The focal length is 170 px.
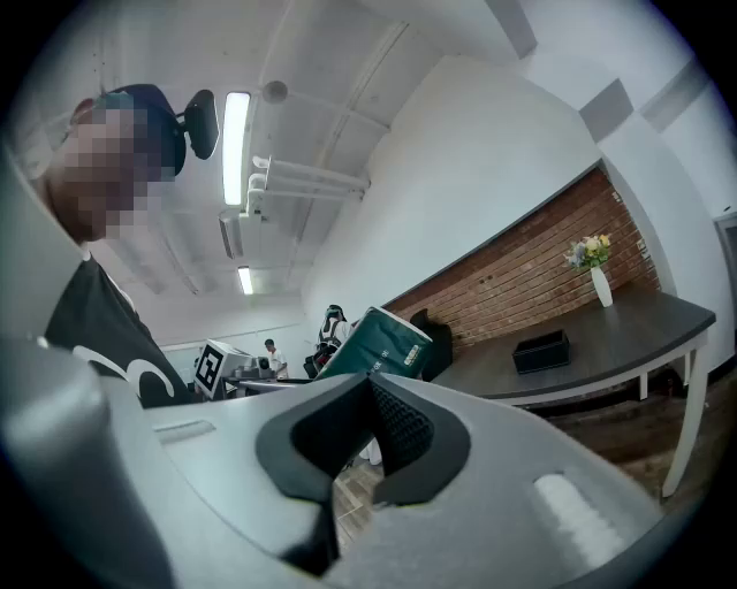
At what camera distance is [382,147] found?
1.58m

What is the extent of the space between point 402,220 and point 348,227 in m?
1.00

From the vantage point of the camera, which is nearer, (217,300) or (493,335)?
(493,335)

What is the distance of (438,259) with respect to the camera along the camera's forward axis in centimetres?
132.9

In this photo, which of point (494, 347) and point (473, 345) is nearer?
point (494, 347)

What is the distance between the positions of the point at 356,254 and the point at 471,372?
187.3cm

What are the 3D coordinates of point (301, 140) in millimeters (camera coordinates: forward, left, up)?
(1436, 732, 1624)

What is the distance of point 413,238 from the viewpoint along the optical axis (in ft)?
4.87

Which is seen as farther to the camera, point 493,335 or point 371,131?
point 371,131

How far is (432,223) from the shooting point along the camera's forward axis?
4.295 feet

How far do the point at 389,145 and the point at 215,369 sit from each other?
215.3 centimetres

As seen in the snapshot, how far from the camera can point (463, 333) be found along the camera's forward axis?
1351 millimetres

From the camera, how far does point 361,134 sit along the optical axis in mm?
1518

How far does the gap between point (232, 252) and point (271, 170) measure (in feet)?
4.56

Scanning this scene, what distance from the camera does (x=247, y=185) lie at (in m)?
1.40

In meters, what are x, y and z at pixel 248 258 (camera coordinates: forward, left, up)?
(2.298, 1.841, 0.518)

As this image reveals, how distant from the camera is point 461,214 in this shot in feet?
3.62

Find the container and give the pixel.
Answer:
[540,350]
